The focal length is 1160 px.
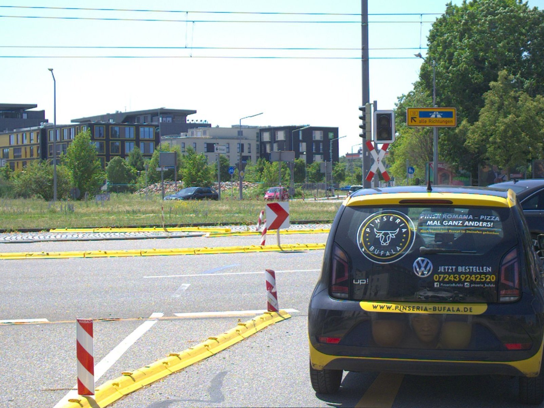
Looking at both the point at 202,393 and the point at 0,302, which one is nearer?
the point at 202,393

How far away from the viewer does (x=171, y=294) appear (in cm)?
1507

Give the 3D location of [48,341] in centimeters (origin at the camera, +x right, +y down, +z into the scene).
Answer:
(-211, 129, 1105)

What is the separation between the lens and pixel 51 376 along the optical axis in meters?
9.02

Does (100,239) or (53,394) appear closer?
(53,394)

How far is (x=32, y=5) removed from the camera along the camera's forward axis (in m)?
8.32

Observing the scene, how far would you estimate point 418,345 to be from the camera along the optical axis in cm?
746

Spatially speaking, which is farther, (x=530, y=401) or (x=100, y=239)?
(x=100, y=239)

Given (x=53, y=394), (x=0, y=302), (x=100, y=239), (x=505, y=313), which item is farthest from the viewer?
(x=100, y=239)

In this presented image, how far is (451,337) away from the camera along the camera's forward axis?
295 inches

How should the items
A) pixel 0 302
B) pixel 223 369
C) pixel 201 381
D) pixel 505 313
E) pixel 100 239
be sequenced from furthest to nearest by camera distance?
pixel 100 239, pixel 0 302, pixel 223 369, pixel 201 381, pixel 505 313

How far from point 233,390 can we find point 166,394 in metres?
0.52

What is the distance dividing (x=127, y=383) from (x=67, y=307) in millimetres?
5680

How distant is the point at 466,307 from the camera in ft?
24.4

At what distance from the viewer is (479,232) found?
24.7 ft

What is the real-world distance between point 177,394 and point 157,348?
222 centimetres

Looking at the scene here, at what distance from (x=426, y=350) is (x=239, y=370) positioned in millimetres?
2432

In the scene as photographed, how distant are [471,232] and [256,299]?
7.29 metres

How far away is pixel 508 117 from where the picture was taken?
7689cm

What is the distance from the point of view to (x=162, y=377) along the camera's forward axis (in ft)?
28.9

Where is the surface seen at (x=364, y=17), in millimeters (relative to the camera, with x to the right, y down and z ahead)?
(3033, -6045, 38076)

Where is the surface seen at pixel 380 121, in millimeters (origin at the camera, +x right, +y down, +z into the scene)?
(3298, -2499, 35452)

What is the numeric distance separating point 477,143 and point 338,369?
71.1 meters
